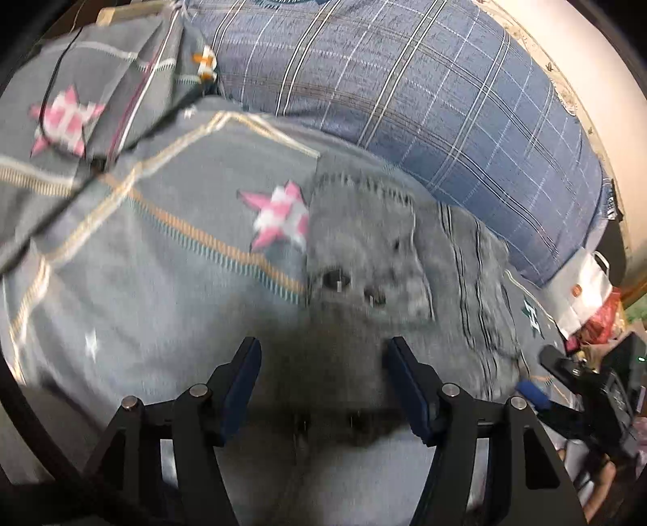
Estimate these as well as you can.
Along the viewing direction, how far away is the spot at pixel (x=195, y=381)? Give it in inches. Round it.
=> Close to 5 inches.
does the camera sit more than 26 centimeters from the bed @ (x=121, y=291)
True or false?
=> false
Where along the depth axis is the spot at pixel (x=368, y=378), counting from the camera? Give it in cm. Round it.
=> It's roughly 13 centimeters from the lens.
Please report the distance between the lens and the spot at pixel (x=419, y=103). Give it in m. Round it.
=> The camera is 0.33 meters from the spot at pixel (x=419, y=103).
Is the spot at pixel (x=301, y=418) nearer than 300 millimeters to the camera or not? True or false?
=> true
